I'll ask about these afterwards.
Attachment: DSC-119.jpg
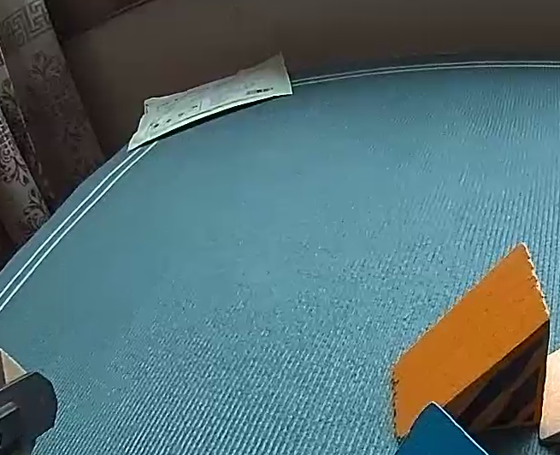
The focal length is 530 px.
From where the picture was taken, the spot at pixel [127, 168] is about 41.5 centimetres away.
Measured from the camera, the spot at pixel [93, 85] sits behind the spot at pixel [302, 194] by 38.5 centimetres.
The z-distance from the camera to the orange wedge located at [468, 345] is 12.7 centimetres.
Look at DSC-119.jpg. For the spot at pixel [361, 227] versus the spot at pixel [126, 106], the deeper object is the spot at pixel [126, 106].
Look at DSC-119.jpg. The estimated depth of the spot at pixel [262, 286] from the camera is 22.0 centimetres.
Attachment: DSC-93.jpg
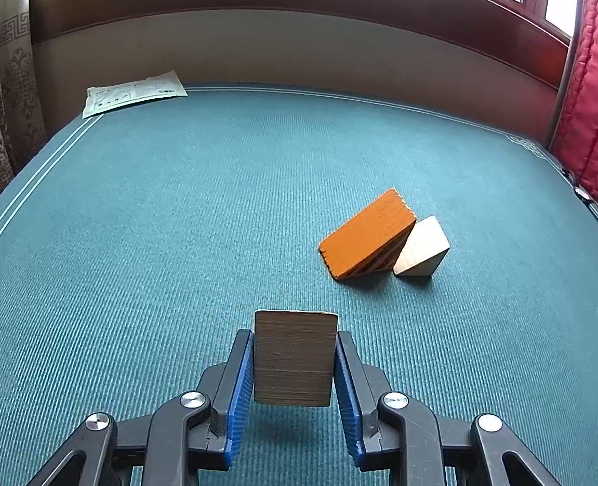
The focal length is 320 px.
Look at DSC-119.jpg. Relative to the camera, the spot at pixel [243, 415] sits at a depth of 16.5 centimetres.
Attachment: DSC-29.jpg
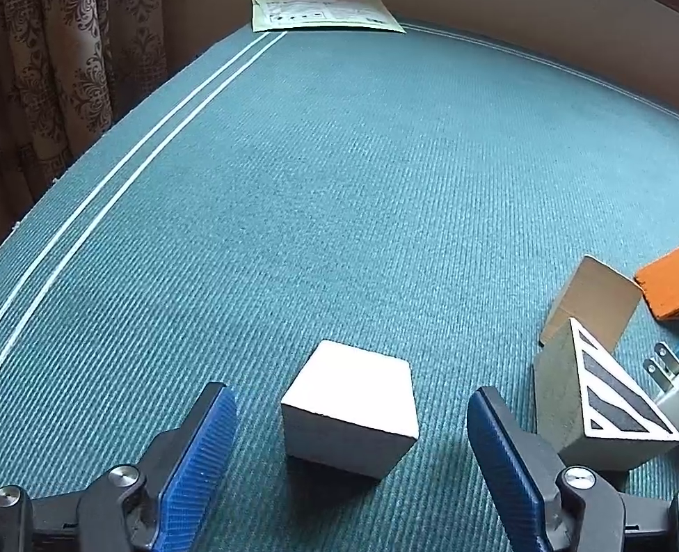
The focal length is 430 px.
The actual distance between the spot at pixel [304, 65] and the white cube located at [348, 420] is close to 27.6 centimetres.
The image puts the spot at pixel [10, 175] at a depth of 55.8 centimetres.
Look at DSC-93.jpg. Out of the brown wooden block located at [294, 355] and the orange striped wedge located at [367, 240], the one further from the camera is the orange striped wedge.
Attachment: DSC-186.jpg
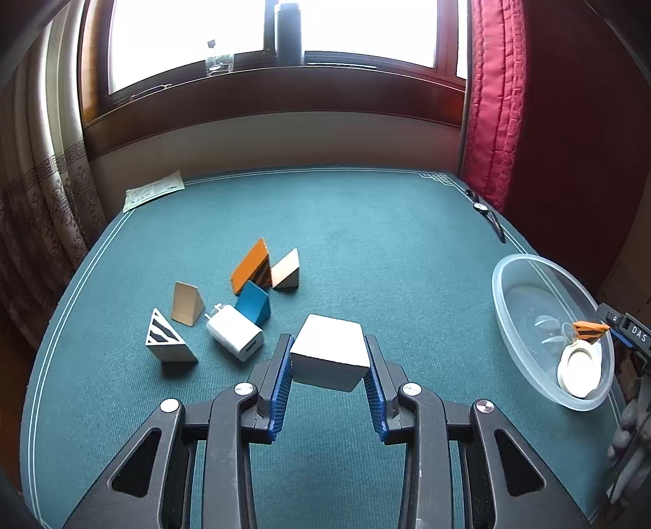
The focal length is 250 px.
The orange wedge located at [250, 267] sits 24.2 centimetres from the camera.
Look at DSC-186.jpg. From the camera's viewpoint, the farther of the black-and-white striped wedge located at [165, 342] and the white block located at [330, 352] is the black-and-white striped wedge.
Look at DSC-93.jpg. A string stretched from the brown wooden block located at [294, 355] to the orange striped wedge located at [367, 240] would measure 9.2 centimetres.
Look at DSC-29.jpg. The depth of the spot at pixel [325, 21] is 35.5 centimetres.
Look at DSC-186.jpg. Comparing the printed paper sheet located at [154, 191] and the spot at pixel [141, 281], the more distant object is the printed paper sheet located at [154, 191].
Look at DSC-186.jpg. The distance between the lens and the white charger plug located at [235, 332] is 19.1 centimetres.
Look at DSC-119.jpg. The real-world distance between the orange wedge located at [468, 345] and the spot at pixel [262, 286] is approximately 10.8 centimetres.
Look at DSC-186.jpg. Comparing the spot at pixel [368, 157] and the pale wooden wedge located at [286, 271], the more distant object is the spot at pixel [368, 157].
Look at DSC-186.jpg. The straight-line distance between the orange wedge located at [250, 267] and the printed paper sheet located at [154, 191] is 38.5 centimetres.
